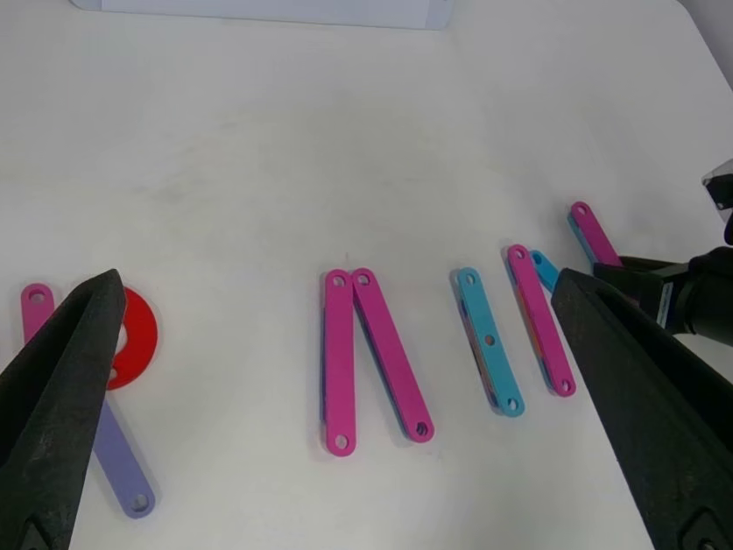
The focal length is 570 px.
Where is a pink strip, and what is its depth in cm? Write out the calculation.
Position in the image: (529, 290)
Edge pixels: (513, 245), (566, 396)
Size in the image = sqrt((566 - 513)^2 + (396 - 245)^2) = 160 px
True size: about 12.9 cm
Depth = focal length * true size / size in the image = 570 * 12.9 / 160 = 46.0 cm
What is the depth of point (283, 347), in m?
0.38
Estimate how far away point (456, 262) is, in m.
0.45
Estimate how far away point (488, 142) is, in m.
0.52
